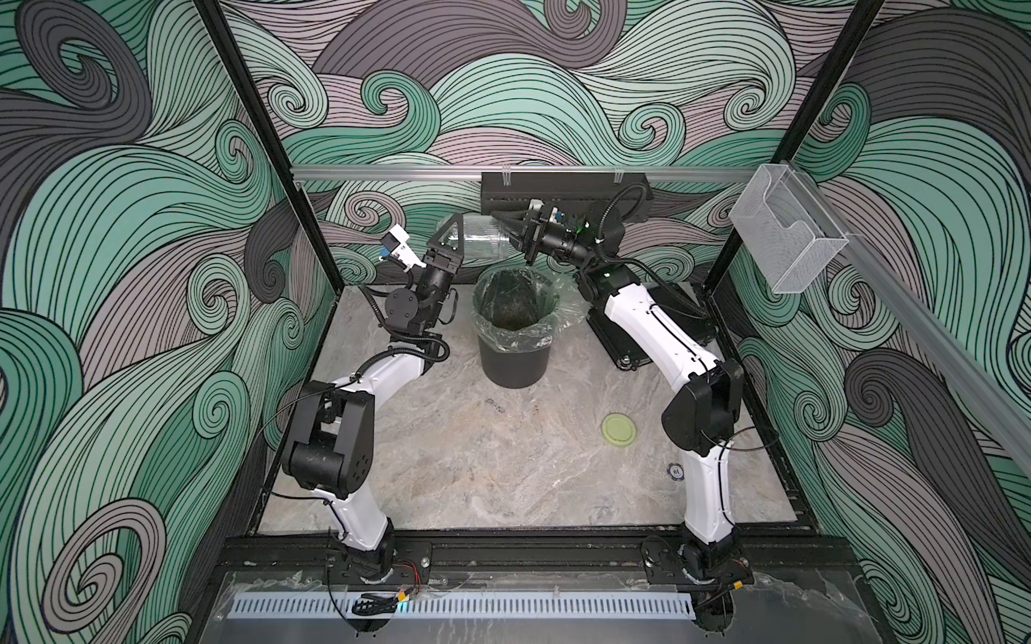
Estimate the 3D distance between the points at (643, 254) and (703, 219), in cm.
18.5
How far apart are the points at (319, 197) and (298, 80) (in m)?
0.28
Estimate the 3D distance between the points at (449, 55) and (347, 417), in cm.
73.8
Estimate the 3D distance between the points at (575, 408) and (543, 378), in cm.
11.3
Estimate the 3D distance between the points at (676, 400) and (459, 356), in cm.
64.3
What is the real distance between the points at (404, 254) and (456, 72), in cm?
42.7
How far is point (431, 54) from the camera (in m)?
0.80
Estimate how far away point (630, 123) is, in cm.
89.8
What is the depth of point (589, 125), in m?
0.90
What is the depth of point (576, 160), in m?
0.96
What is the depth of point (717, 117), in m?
0.89
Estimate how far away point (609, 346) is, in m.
1.04
